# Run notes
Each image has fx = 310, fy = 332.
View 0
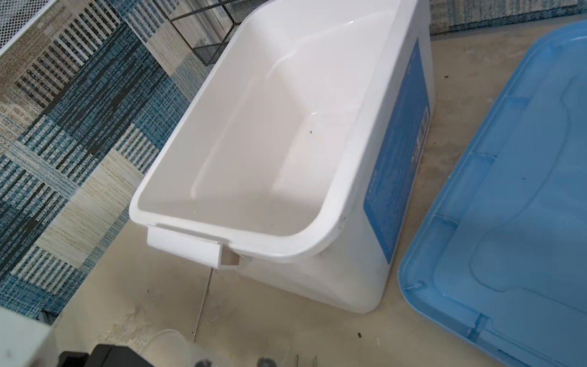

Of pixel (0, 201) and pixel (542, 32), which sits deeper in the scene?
pixel (0, 201)

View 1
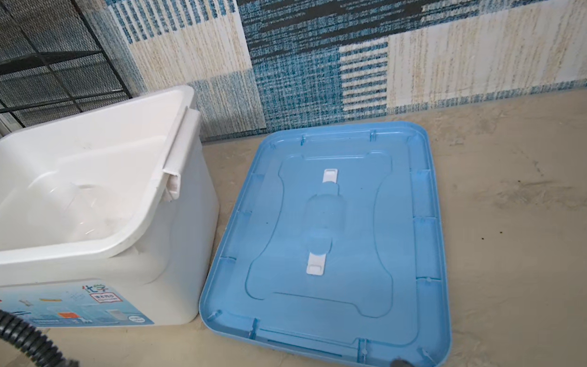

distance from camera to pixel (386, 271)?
351 mm

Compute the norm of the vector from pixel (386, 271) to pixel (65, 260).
305 mm

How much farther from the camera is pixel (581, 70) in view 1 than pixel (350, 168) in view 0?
335 mm

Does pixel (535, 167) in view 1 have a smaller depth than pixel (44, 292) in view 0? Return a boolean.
true

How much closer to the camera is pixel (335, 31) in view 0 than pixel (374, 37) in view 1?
96 mm

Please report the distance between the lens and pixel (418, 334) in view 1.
302 mm

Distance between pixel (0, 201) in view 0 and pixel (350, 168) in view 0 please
681 mm

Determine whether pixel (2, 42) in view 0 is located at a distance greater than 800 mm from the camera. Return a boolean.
false

